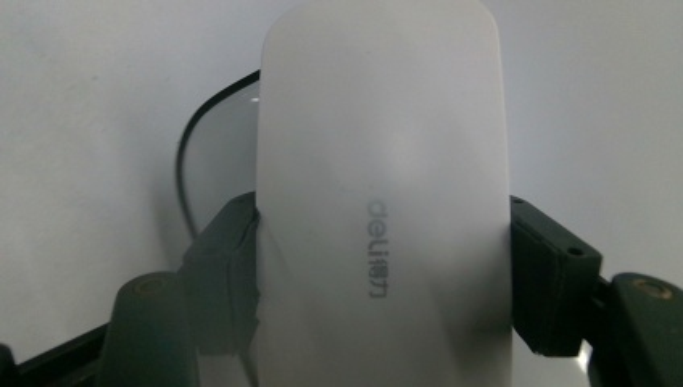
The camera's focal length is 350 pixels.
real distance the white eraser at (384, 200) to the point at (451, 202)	0.6 inches.
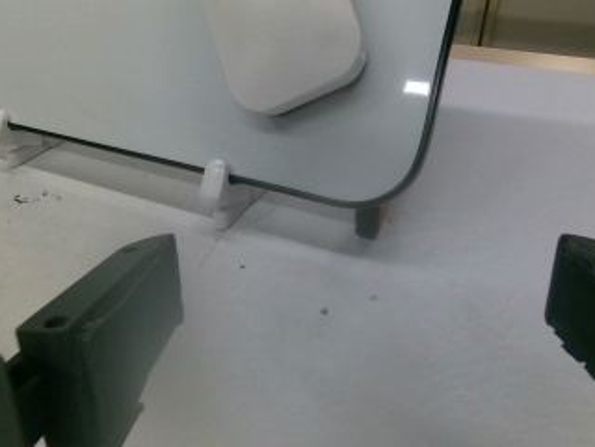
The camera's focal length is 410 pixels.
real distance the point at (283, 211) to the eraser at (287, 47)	3.4 inches.
